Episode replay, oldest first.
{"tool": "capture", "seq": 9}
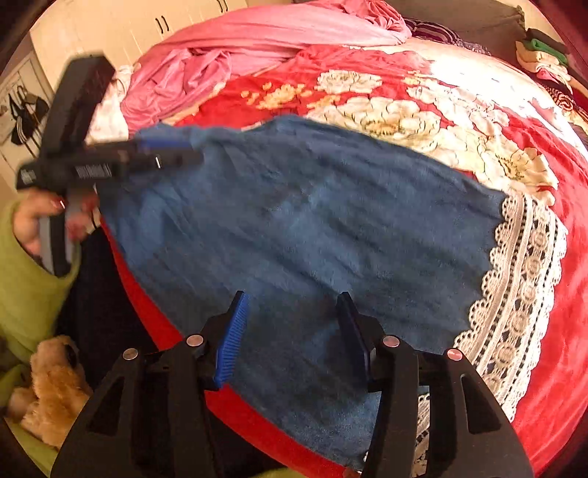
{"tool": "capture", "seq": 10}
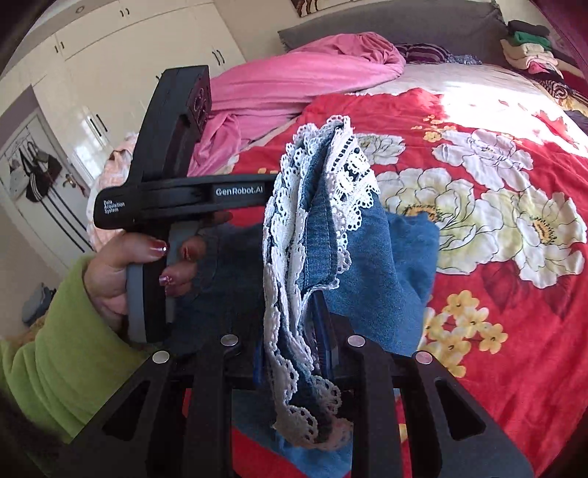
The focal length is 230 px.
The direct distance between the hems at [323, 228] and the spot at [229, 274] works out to 5.2 inches.
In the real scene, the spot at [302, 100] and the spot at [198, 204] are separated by 27.1 inches, point to point.
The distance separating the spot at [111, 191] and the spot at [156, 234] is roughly 1.9 inches.
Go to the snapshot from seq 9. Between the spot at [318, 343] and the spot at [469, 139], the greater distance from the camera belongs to the spot at [469, 139].
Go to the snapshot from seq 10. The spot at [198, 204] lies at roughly 4.1 inches from the camera.
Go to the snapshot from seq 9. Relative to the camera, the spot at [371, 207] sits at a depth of 5.6 inches.
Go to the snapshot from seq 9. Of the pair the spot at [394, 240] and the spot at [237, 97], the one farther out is the spot at [237, 97].
